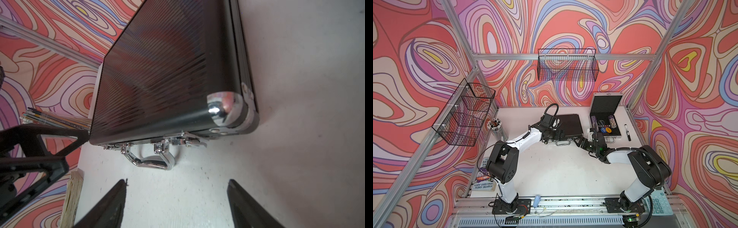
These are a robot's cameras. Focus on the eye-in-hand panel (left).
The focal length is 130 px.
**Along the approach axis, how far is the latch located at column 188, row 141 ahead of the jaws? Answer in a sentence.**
For the fingertips to be even with the latch located at column 188, row 141, the arm must advance 1.1 in.

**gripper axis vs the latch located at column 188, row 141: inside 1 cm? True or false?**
False.

